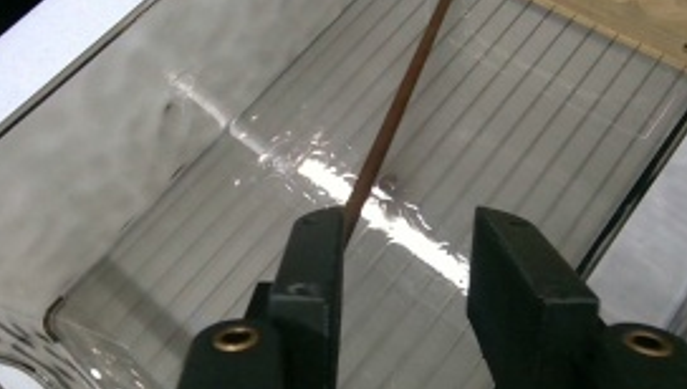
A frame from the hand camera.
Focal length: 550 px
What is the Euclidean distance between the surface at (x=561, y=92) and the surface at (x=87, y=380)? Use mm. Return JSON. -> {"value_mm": 215}
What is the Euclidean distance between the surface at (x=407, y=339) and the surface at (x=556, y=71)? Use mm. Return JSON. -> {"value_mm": 129}
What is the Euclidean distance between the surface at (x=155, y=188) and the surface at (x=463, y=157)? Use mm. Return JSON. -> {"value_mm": 126}
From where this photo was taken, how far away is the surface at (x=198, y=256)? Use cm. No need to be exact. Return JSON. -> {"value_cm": 22}
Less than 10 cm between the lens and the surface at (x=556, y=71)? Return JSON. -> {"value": false}
